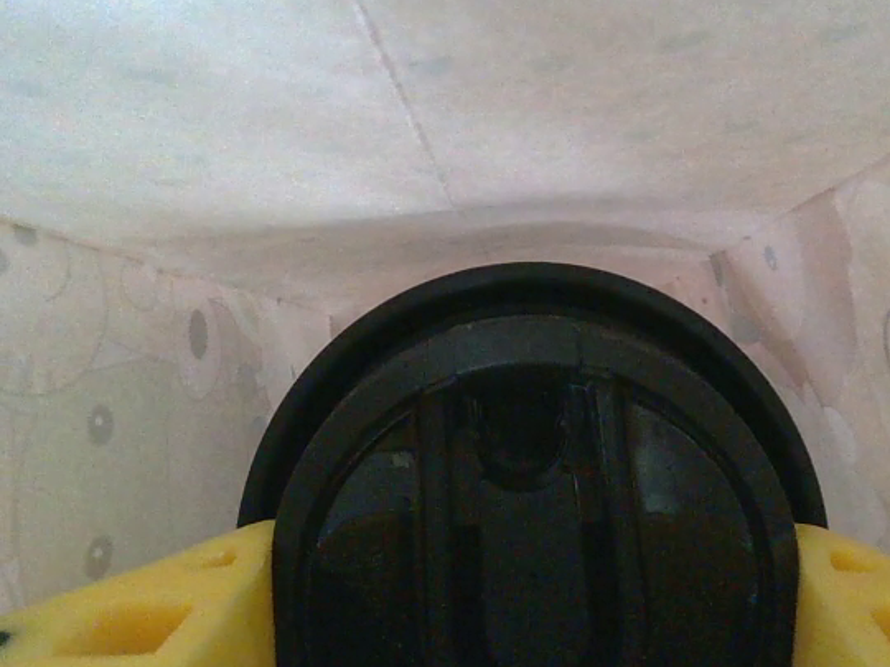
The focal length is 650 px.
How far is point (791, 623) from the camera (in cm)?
8.1
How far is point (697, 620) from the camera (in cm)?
8.0
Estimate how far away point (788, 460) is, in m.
0.093
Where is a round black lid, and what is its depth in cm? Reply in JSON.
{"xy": [524, 481], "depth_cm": 8.3}
